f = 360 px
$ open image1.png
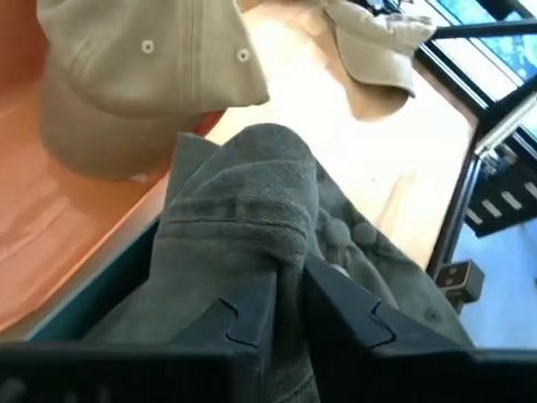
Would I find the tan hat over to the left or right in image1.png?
Left
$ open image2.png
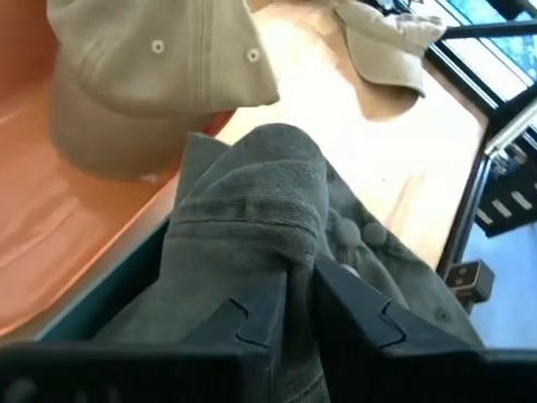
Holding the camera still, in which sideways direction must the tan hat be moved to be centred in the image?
Right
